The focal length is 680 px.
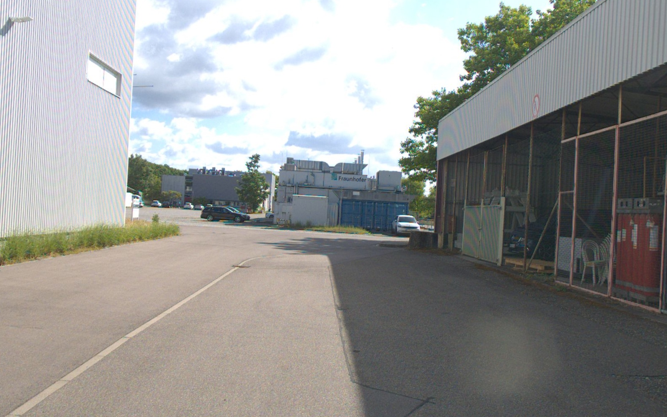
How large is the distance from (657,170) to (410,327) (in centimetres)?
994

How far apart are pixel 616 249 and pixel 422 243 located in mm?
17814

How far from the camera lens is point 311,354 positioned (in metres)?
7.43

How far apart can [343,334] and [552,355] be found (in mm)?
2483

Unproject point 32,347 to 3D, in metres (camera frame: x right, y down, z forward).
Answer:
(-3.17, 1.39, 7.10)

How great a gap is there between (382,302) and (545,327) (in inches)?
119

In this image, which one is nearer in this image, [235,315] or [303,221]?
[235,315]

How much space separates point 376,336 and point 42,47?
17204 mm

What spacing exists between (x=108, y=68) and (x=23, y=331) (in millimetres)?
22173

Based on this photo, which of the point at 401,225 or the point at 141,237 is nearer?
the point at 141,237

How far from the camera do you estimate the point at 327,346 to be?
7.70 m

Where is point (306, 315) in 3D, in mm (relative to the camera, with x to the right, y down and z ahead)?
(-399, 1525, 10087)

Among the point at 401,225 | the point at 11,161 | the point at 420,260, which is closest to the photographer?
the point at 11,161

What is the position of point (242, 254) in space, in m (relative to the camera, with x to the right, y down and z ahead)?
(-3.10, 1.50, 23.19)

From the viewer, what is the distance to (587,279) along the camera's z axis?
16.9 meters

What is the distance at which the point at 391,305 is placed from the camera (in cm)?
1144

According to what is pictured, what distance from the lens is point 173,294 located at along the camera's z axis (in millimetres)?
12185

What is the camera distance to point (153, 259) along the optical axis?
1881 cm

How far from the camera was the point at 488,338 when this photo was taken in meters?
8.58

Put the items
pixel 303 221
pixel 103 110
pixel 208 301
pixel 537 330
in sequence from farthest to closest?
pixel 303 221
pixel 103 110
pixel 208 301
pixel 537 330

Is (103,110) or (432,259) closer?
(432,259)

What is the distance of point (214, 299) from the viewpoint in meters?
11.8

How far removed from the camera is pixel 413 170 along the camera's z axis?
43162 millimetres
